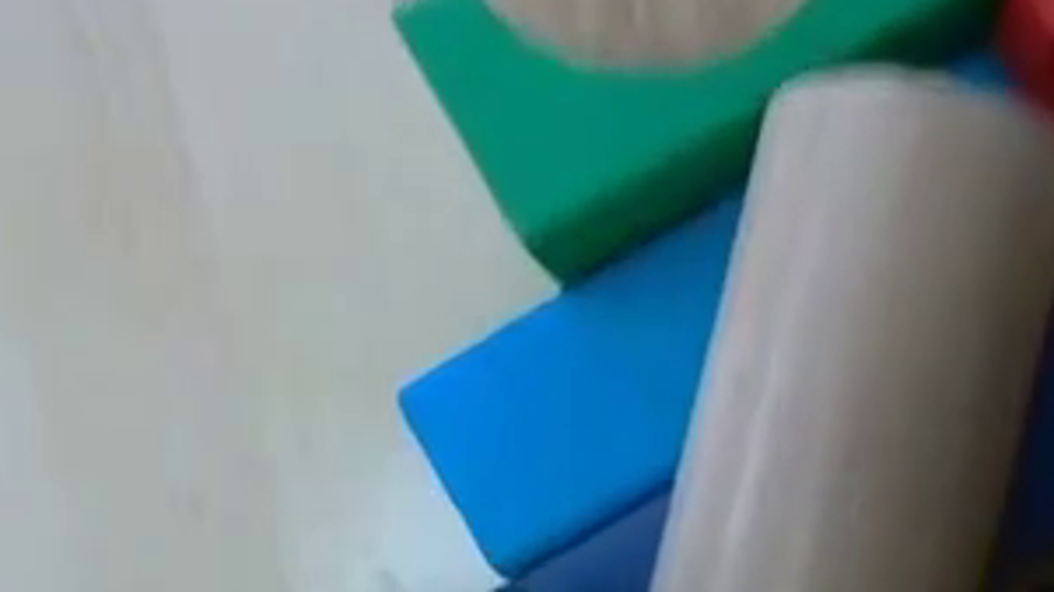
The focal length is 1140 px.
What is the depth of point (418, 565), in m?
0.14
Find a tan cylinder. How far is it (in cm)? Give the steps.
Location: (845, 443)
Edge pixels: (699, 406), (1009, 477)
Size in pixels = sqrt((1009 - 699)^2 + (477 - 406)^2) = 318 px
Actual size ≈ 2.8 cm
Depth = focal length * actual size / size in pixels = 1140 * 2.8 / 318 = 10.0 cm
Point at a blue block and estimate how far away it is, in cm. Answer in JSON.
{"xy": [565, 422], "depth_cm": 12.1}
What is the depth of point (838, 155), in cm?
9.6
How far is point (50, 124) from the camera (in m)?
0.15
